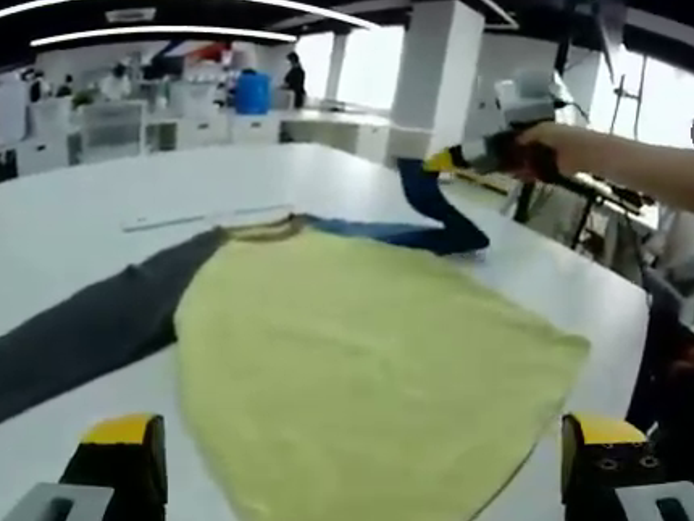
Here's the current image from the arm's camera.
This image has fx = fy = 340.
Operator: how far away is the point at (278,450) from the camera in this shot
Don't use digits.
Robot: one hundred eighty-three millimetres
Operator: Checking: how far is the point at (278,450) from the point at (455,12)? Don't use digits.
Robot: four thousand five hundred forty-eight millimetres
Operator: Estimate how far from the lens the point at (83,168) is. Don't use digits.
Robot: seven hundred seven millimetres
